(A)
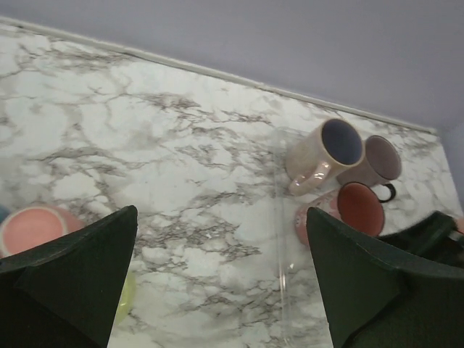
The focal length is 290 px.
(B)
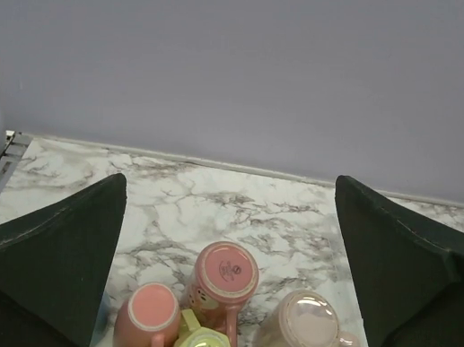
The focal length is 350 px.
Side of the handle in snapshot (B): right.
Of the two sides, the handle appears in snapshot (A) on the right.
